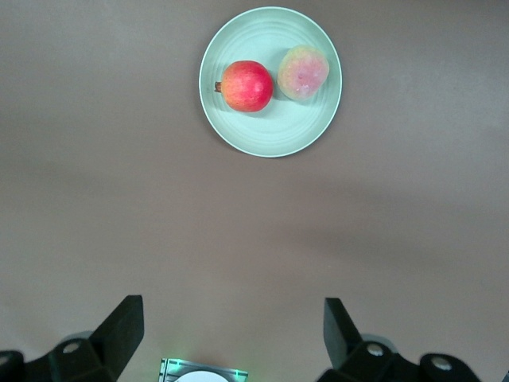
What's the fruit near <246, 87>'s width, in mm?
76
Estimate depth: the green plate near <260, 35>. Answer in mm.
481
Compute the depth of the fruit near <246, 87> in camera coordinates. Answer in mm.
430
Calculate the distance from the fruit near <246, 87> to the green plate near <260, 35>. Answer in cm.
11.4
